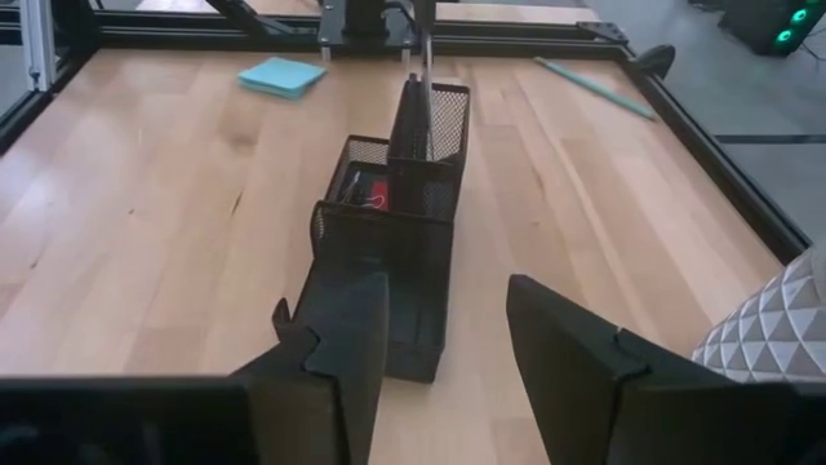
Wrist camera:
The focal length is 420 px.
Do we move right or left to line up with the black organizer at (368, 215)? Left.
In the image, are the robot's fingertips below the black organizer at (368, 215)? Yes.
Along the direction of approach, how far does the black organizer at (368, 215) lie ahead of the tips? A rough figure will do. Approximately 7 inches.
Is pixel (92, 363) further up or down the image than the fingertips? Down.
